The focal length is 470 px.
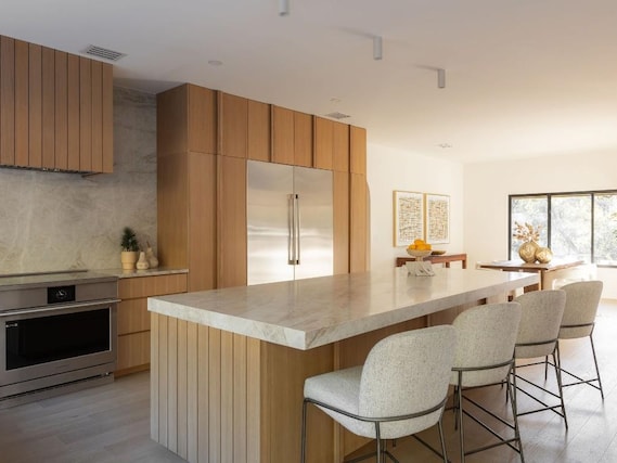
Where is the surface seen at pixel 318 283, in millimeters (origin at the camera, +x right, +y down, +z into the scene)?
(64, 344, 3112)

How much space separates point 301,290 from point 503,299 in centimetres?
210

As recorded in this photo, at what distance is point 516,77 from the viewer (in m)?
4.24

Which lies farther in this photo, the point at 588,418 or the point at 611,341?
the point at 611,341

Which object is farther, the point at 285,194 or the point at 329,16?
the point at 285,194

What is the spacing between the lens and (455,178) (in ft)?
31.7

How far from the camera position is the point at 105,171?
3883 millimetres

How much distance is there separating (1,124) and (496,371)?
3.57m

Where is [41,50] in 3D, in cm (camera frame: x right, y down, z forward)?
(-201, -136, 352)

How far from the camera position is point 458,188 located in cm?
976

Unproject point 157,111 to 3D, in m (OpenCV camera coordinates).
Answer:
(-1.52, -1.21, 4.73)

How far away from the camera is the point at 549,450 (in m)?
2.60

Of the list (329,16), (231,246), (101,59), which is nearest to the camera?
(329,16)

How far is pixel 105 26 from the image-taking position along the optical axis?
124 inches

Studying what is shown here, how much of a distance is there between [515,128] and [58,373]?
19.6 feet

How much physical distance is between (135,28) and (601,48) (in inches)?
133

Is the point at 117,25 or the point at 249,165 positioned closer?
the point at 117,25

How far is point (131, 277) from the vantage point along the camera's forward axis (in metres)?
3.92

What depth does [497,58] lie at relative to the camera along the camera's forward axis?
3756 mm

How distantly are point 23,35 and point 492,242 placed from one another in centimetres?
854

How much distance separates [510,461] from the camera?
247cm

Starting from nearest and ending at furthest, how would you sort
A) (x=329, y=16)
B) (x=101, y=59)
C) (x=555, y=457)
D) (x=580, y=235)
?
(x=555, y=457), (x=329, y=16), (x=101, y=59), (x=580, y=235)

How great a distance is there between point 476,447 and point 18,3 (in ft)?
12.3
